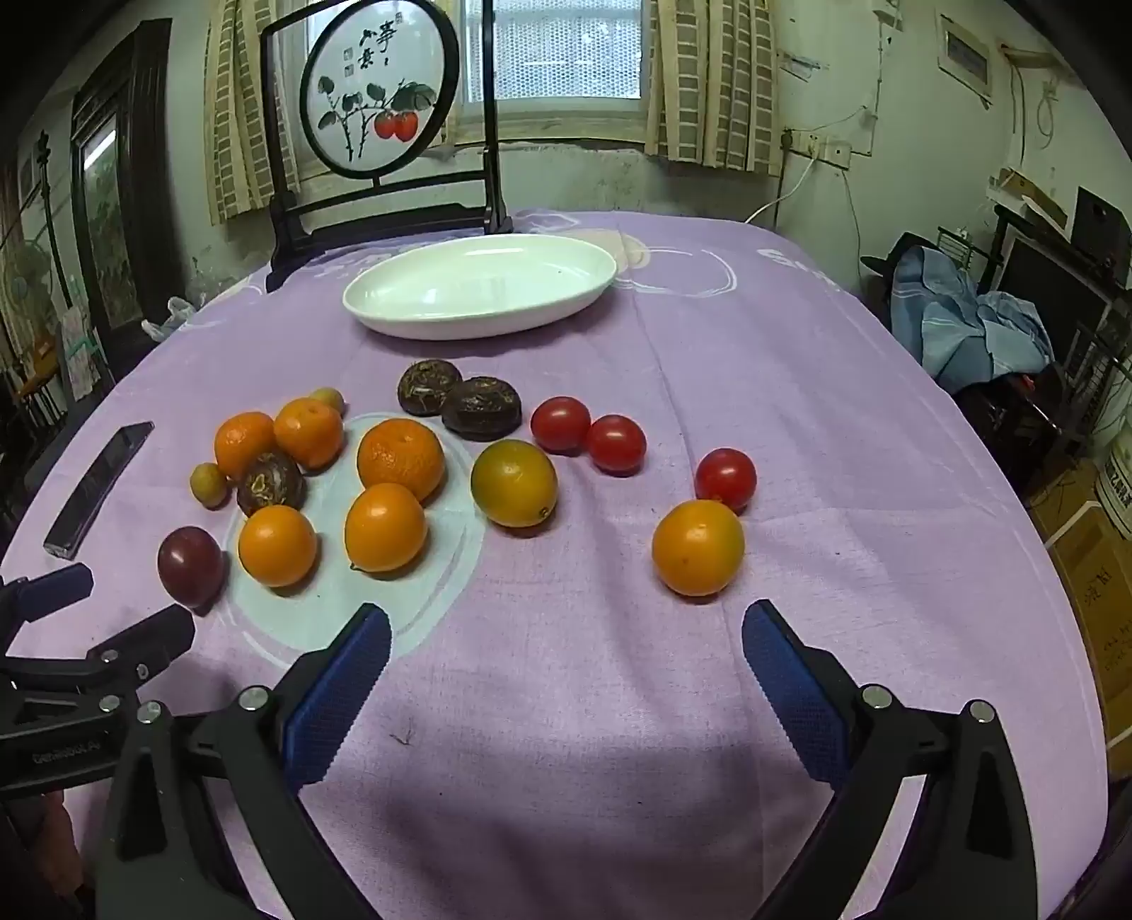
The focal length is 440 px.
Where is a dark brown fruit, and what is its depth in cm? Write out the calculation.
Position in the image: (481, 407)
Endpoints: (443, 408), (521, 408)
Span in pixels = 521 − 443 = 78 px
Actual span ≈ 4.4 cm
Depth = focal length × actual span ÷ span in pixels = 440 × 4.4 ÷ 78 = 24.8 cm
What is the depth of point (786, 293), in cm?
39.4
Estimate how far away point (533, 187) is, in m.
0.984
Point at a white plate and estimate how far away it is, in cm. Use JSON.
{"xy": [509, 282], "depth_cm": 40.7}
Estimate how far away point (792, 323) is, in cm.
34.6
